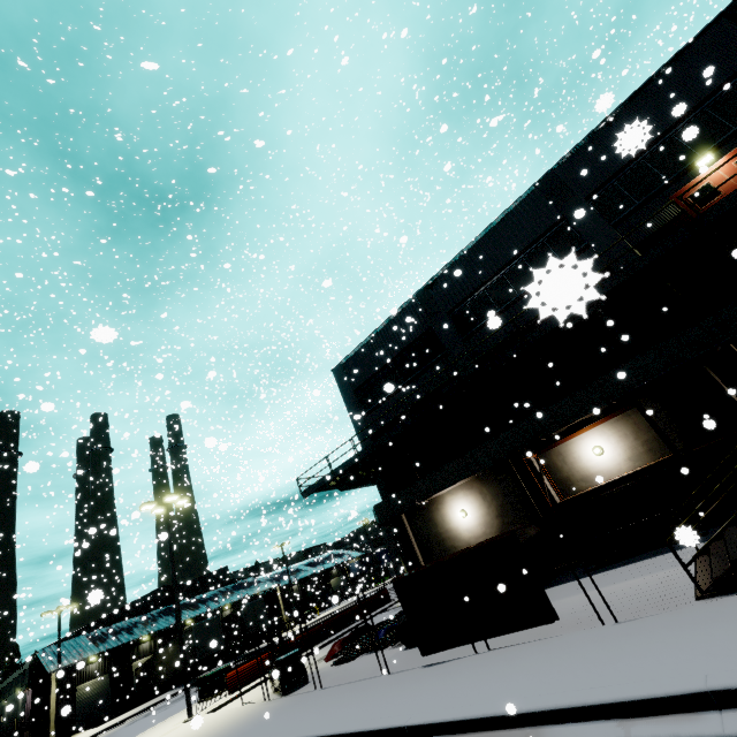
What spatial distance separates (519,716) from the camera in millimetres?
5566

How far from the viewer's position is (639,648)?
19.2 ft

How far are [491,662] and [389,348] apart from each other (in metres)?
16.7

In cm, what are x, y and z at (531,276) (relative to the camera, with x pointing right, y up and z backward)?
(782, 439, -1769)

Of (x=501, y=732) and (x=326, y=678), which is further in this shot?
(x=326, y=678)

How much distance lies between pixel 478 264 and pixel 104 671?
5446 cm

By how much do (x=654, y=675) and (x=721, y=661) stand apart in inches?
32.0

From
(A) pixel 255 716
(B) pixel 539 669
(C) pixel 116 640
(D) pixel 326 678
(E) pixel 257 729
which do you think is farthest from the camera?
(C) pixel 116 640

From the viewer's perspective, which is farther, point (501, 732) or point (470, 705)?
point (470, 705)

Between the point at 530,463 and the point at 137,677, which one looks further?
the point at 137,677

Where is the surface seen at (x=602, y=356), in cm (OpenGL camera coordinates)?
(970, 50, -1526)

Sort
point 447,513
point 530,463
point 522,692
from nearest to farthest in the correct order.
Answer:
point 522,692
point 530,463
point 447,513

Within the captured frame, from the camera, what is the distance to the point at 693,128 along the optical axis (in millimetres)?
4621

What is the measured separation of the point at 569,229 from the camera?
53.0 ft

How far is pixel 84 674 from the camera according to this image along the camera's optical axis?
3816 cm

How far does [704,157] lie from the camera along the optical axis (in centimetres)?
1378

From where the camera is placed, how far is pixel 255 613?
3791 centimetres

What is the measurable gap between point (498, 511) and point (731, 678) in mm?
13579

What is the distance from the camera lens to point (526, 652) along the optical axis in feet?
25.2

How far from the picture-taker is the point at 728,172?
43.6ft

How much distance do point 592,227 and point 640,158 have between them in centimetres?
309

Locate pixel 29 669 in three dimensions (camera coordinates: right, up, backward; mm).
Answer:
(-35029, -31104, -38062)

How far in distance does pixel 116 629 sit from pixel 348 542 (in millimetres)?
42562
